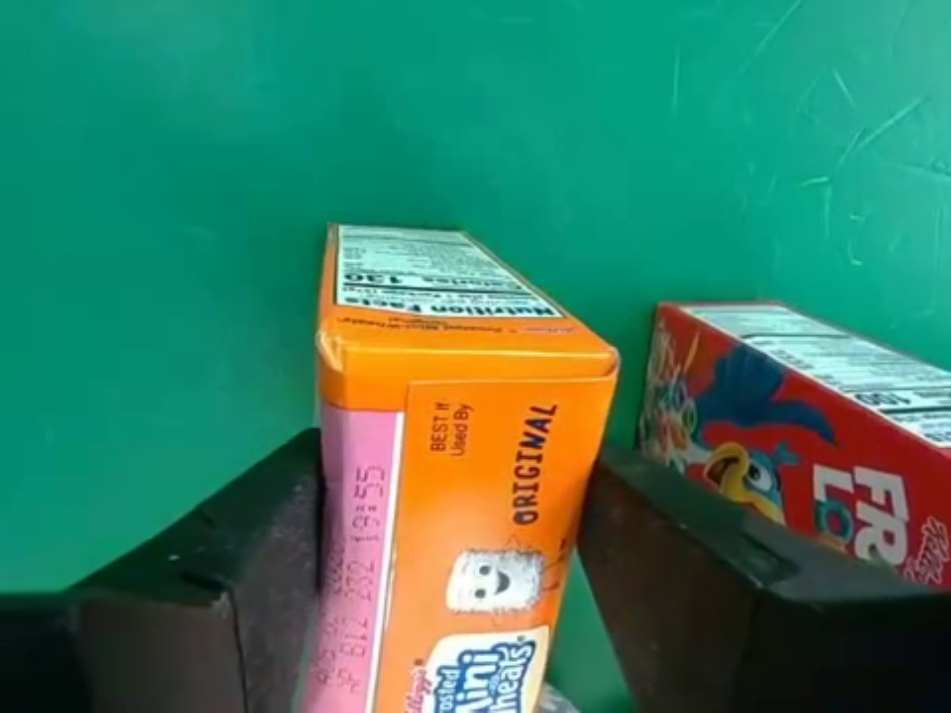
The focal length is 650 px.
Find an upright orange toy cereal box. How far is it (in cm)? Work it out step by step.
Location: (446, 476)
Edge pixels: (323, 468), (586, 480)
Apparent span = sqrt((586 - 323)^2 + (480 - 468)^2) = 263 px
Real span ≈ 3.8 cm
Distance from the camera = focal length * real span / apparent span = 650 * 3.8 / 263 = 9.4 cm
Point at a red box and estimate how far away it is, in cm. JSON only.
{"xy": [845, 446], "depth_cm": 13.8}
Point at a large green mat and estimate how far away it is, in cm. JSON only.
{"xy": [70, 236], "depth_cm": 20.0}
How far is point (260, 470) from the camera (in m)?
0.086
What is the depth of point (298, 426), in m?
0.225
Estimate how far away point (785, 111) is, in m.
0.200
